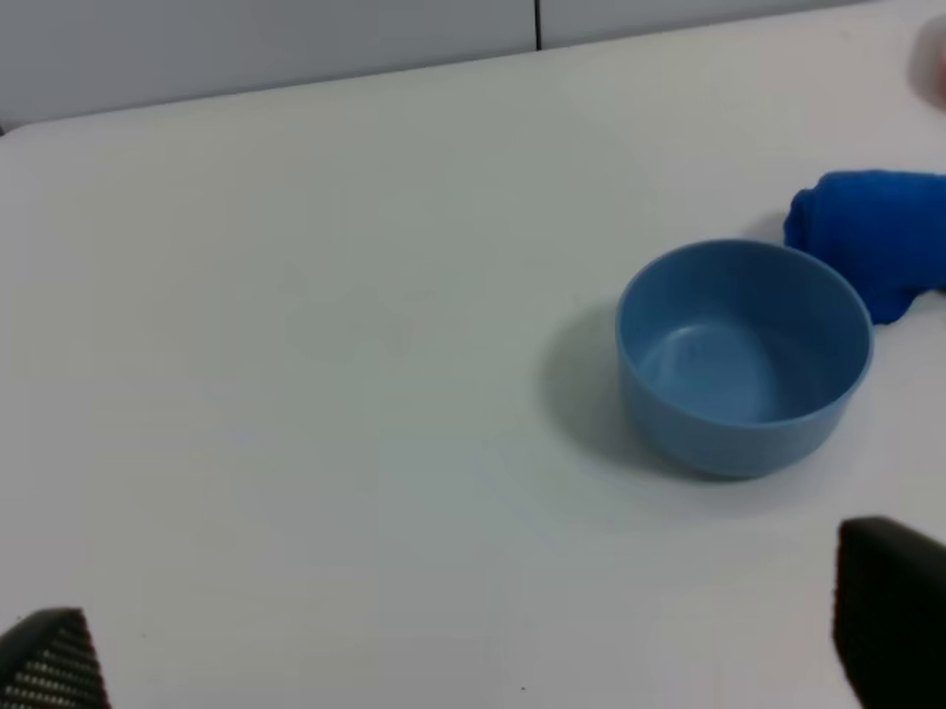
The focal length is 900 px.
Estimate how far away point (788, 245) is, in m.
0.484
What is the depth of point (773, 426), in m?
0.376
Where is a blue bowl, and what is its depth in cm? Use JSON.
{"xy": [745, 356], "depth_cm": 46.0}
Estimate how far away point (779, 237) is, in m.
0.529
